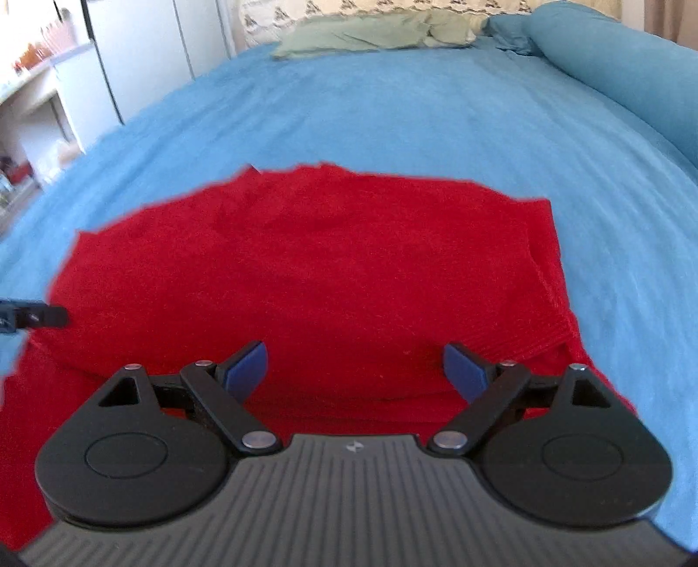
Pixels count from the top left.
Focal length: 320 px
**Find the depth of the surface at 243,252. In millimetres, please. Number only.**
173

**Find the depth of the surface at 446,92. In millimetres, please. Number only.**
407

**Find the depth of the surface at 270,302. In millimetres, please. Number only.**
145

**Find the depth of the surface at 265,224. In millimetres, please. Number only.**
189

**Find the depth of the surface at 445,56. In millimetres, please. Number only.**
676

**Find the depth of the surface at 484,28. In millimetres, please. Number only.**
931

